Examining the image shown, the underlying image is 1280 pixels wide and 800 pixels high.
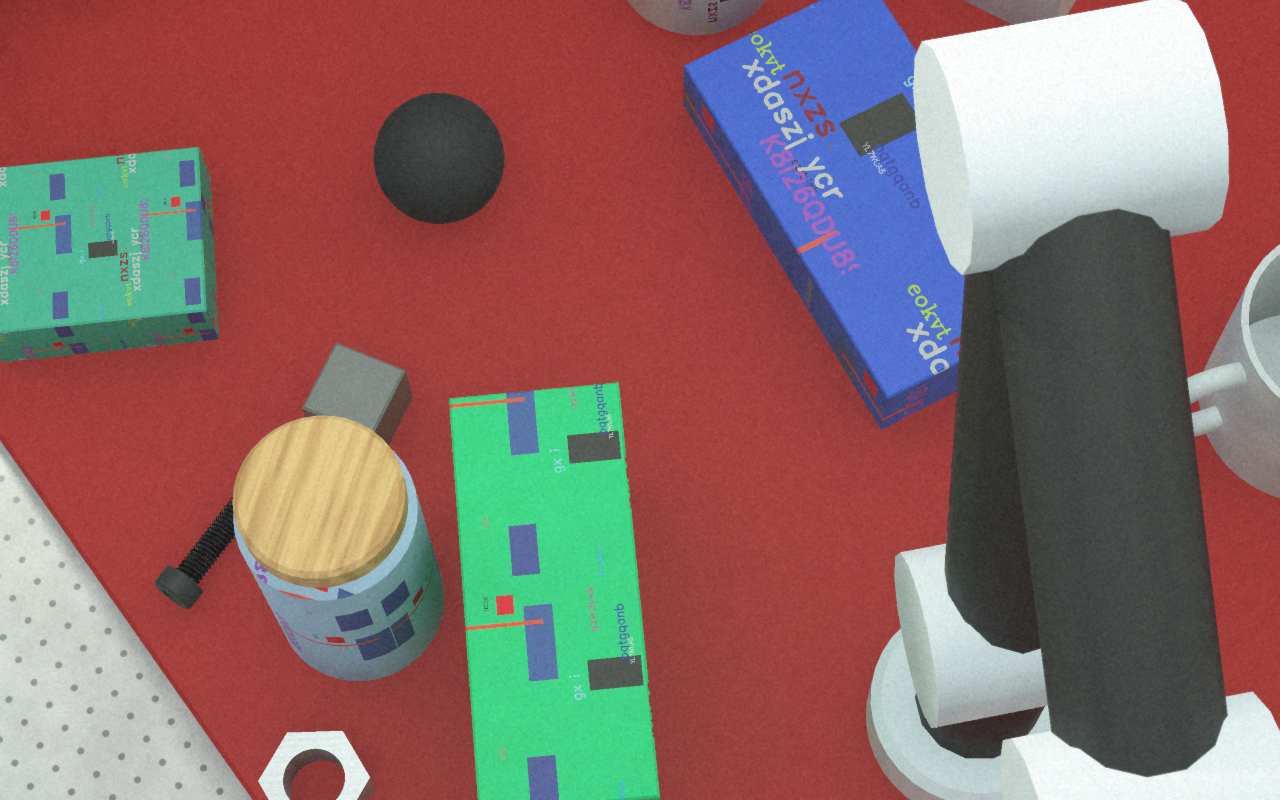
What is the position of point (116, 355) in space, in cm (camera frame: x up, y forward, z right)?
(1.9, 107.9, -22.7)

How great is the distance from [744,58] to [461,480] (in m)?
0.256

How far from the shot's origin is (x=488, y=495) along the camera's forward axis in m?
0.940

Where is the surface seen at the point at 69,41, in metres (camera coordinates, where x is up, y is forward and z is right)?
(0.164, 1.136, -0.260)

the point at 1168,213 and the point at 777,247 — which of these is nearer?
the point at 1168,213

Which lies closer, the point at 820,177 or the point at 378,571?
the point at 378,571

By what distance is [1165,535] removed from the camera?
66.1 centimetres

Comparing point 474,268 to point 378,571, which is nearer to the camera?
point 378,571

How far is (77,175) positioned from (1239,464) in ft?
1.673

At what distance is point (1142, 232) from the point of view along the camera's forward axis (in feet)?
2.150

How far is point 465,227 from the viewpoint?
3.605 feet

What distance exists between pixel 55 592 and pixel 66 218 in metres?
0.876

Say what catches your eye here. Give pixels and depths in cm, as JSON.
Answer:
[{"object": "mug", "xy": [1245, 384], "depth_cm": 99.1}, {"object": "cube", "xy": [360, 391], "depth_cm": 103.6}]

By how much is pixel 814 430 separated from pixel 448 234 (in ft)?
0.604

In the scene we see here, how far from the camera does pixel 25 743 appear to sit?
1848mm

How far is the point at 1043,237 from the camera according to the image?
25.78 inches

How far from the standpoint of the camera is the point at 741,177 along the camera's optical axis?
1081 millimetres

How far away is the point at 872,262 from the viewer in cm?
104.9
